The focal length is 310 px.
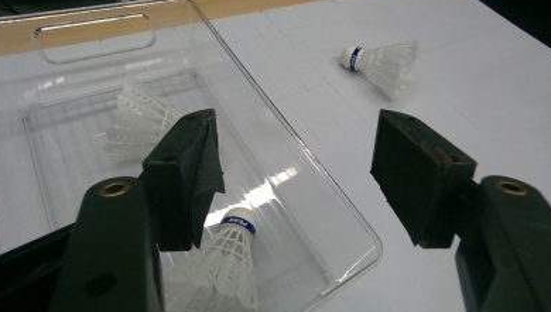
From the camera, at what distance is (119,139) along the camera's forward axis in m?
0.205

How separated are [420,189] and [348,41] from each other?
1.165 feet

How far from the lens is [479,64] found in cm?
41.7

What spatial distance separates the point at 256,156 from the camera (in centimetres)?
27.0

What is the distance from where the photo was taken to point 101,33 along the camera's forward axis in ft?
1.098

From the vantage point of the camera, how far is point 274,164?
26.8cm

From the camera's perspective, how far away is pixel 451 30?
46.1 cm

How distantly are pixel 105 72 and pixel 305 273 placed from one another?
0.862ft

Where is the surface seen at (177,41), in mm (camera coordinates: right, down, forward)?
(-110, -128, 343)

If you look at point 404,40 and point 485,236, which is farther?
point 404,40

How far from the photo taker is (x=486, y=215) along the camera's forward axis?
68mm

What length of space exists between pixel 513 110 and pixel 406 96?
141mm

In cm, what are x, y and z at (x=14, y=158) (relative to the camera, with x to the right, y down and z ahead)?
(-19.7, 0.2, 23.4)

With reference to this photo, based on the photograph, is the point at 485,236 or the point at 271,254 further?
the point at 271,254

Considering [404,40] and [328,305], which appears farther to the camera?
[404,40]

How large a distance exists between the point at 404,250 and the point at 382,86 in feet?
0.595

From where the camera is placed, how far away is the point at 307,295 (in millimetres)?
208

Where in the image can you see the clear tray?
(349,228)
